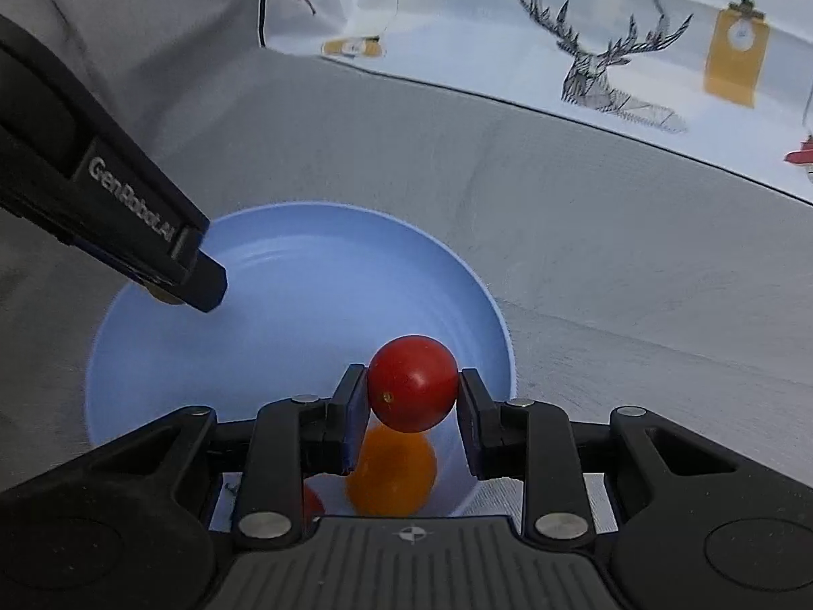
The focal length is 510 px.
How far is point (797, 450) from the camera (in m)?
0.197
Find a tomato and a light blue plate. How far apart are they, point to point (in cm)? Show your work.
Tomato: at (413, 375), depth ~ 12.9 cm
Light blue plate: at (323, 281), depth ~ 25.9 cm
Offset in the image plane ~ 5.1 cm
Depth offset = 25.9 - 12.9 = 13.0 cm
Straight-line distance = sqrt(offset in the image plane**2 + depth offset**2) = sqrt(5.1**2 + 13.0**2) = 14.0 cm
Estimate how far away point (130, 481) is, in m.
0.061
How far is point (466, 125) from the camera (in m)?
0.382
